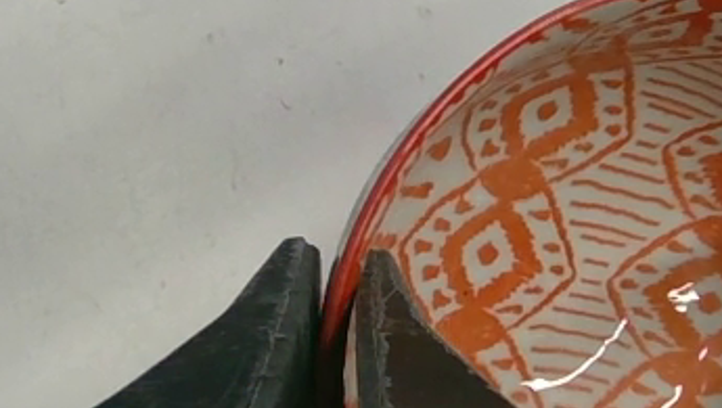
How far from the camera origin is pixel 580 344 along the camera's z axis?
0.600 feet

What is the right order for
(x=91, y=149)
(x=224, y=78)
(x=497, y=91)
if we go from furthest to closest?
(x=224, y=78)
(x=91, y=149)
(x=497, y=91)

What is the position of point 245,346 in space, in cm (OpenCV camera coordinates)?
(-1.2, 1.5, 9.8)

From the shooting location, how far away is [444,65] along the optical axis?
2.050ft

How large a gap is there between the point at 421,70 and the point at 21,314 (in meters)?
0.308

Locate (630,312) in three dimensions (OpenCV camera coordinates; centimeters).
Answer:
(5.4, 2.2, 18.3)

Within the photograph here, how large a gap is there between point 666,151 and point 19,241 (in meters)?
0.343

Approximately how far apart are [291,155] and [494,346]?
0.365 m

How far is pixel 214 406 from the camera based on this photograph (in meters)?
0.082

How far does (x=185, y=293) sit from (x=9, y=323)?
0.288 ft

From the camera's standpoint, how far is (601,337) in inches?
7.21

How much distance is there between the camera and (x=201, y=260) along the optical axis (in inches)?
18.94

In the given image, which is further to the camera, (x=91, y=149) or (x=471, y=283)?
(x=91, y=149)

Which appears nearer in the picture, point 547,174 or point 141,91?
point 547,174

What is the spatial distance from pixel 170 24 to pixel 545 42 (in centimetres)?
40.8

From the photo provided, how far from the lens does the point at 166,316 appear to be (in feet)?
1.512

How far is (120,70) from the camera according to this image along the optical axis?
49.0cm

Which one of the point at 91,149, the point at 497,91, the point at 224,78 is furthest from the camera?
the point at 224,78

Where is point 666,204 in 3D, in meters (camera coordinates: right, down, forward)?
(0.060, 0.000, 0.177)

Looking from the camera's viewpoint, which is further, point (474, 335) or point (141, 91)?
point (141, 91)

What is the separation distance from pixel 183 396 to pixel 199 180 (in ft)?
1.370

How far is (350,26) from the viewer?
1.936ft

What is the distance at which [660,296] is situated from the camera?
182 millimetres
